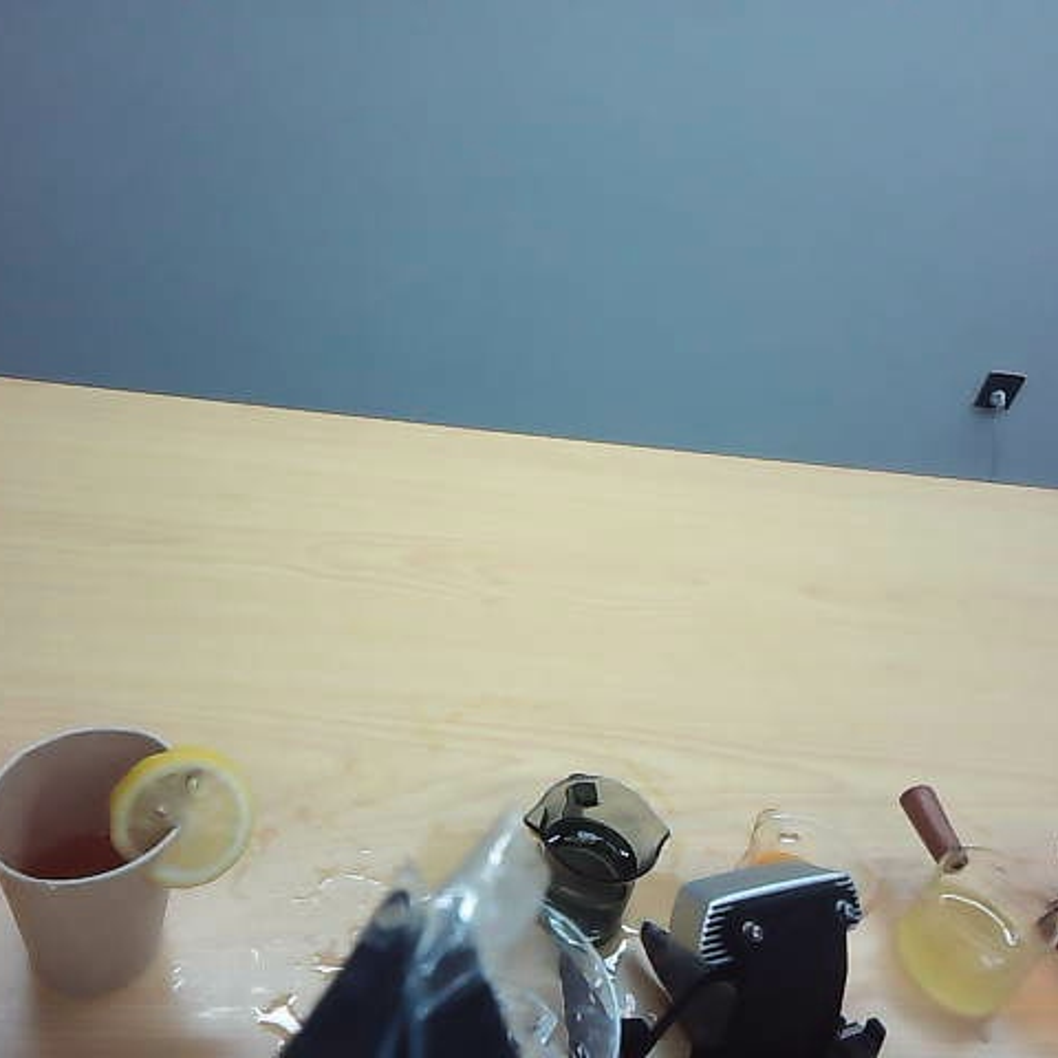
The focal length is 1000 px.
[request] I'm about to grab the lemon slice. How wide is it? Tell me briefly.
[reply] 51 millimeters
